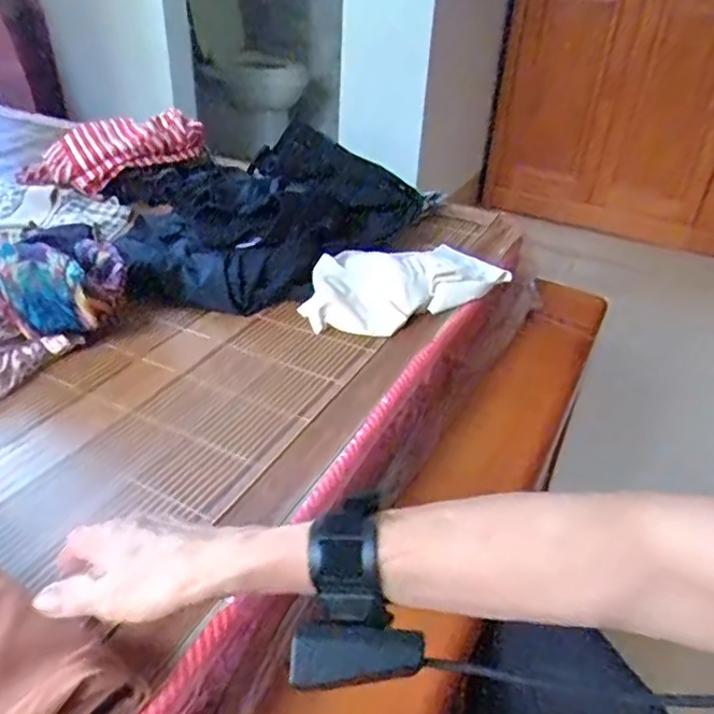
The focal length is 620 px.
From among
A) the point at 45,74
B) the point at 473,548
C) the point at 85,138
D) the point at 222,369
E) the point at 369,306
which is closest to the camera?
the point at 473,548

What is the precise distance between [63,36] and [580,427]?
7.471 feet

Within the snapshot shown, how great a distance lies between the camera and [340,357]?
2.155 feet

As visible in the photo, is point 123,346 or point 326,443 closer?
point 326,443

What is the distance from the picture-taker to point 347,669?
0.313m

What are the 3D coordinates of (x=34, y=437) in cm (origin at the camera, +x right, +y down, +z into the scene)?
(-28.3, 7.0, 54.2)

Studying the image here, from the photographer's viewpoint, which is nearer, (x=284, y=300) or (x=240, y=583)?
(x=240, y=583)

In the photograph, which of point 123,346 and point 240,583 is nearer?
point 240,583

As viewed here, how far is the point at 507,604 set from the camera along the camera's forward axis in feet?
1.004

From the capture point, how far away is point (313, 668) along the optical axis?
31.2 cm

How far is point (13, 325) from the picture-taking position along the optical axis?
0.601 m

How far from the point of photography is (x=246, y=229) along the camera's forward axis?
755 millimetres

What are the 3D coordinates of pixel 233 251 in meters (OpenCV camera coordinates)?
(-0.152, -0.131, 0.760)

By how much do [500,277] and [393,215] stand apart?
198 millimetres

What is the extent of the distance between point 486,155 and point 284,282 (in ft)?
5.114

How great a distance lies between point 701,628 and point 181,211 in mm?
751

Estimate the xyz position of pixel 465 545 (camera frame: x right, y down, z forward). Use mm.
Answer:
(54, 94, 308)

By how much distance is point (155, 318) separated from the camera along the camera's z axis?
27.36 inches

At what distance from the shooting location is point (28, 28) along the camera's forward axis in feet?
7.205

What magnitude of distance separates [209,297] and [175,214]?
0.607 ft

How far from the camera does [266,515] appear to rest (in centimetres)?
49.9

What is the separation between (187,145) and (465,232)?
1.648ft

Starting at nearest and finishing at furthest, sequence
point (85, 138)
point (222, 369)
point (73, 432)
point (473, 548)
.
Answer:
point (473, 548) < point (73, 432) < point (222, 369) < point (85, 138)
